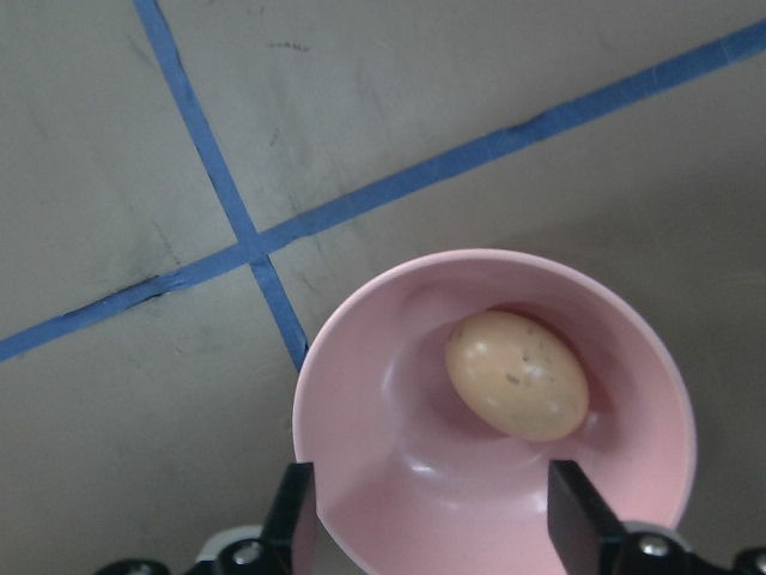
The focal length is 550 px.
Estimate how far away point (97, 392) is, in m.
0.282
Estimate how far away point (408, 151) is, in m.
0.230
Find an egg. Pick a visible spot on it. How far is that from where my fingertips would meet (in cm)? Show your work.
Where the fingertips would meet: pixel (429, 488), depth ≈ 16.0 cm
Egg: pixel (517, 376), depth ≈ 20.5 cm
Ahead = object depth − fingertip depth = 20.5 − 16.0 = 4.5 cm
Right of the fingertips ≈ 3.6 cm
Down from the fingertips ≈ -2.5 cm
Distance = √(ahead² + right² + down²) = √(4.5² + 3.6² + (-2.5)²) = 6.3 cm
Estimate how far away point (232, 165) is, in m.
0.247
